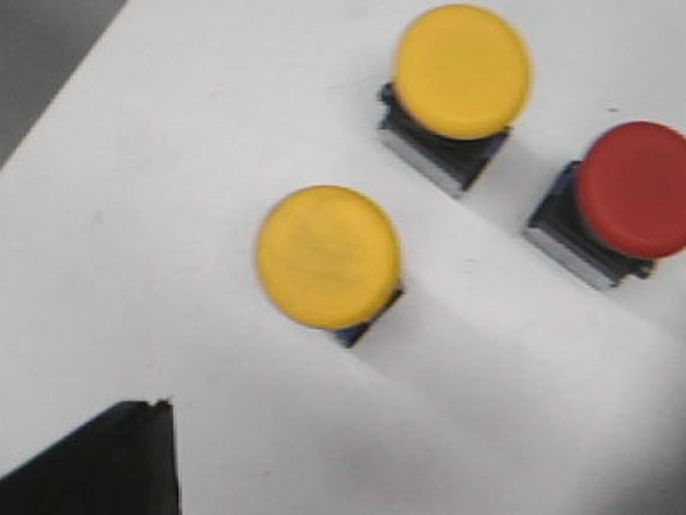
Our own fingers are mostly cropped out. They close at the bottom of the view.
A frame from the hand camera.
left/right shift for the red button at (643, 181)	right by 5 centimetres
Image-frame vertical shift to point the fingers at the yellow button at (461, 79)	up
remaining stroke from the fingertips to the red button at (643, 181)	13 centimetres
